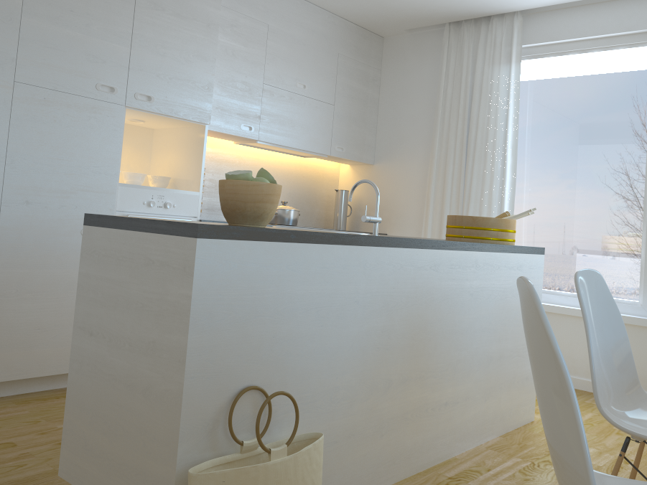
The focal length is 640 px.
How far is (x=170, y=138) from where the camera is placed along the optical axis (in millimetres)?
4191

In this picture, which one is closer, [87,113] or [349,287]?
[349,287]

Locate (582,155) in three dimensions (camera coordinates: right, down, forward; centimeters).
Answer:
(186, -63, 450)

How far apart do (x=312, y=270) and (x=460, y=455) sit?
1.35 meters

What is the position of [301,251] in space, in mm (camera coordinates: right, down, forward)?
(-71, 28, 2030)

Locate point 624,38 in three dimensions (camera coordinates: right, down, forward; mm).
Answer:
(2092, -1417, 4288)

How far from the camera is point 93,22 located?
131 inches

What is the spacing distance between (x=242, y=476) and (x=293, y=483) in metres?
0.20

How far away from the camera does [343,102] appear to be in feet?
17.1

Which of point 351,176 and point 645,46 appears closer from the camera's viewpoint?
point 645,46

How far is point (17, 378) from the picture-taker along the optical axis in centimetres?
321

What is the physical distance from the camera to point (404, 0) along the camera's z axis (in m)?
4.62

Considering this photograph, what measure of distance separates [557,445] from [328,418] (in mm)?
1129

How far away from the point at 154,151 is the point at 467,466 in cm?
281

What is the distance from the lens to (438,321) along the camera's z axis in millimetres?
2705

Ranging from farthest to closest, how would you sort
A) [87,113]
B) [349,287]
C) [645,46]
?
1. [645,46]
2. [87,113]
3. [349,287]

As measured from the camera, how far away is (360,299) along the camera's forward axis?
2282 mm

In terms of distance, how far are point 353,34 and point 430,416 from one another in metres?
3.56

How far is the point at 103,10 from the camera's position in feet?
11.0

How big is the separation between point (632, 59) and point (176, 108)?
3.10 m

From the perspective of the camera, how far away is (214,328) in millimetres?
1788

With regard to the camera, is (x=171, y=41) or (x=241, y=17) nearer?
(x=171, y=41)

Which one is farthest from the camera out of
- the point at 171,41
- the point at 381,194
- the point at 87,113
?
the point at 381,194
